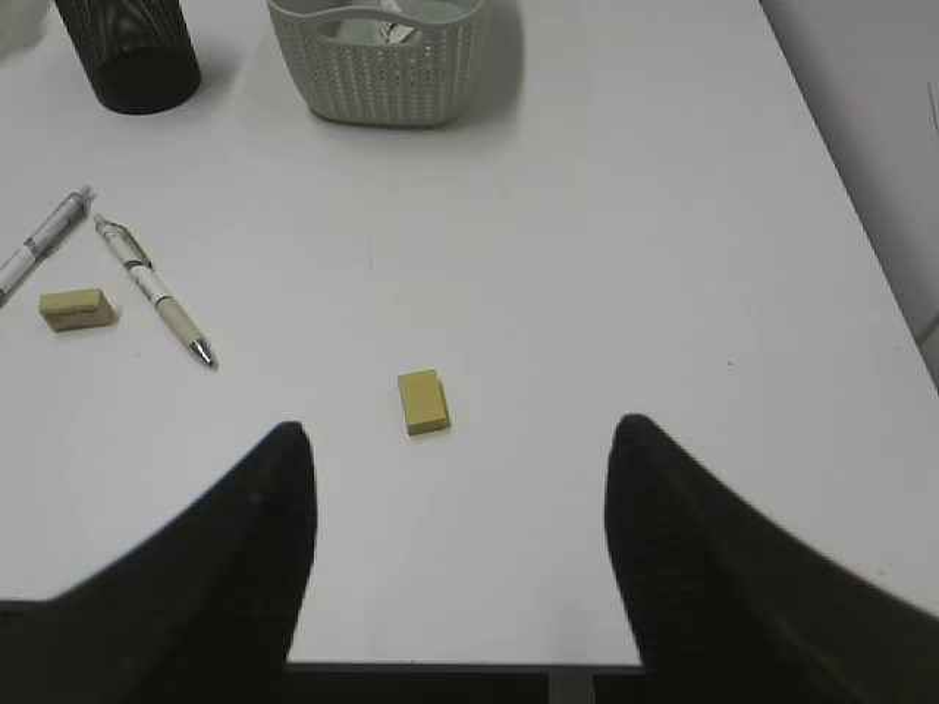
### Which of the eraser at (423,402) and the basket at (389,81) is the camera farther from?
the basket

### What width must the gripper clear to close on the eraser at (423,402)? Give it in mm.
23 millimeters

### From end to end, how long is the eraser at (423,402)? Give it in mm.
34 millimeters

